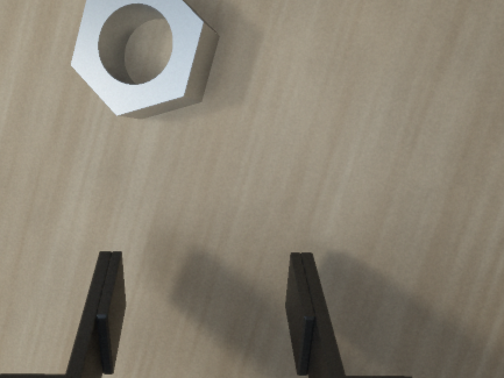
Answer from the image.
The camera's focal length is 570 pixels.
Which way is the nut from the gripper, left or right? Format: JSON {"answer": "left"}
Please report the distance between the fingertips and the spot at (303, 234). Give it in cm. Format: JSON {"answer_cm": 2.9}
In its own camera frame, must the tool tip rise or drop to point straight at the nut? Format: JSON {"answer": "up"}
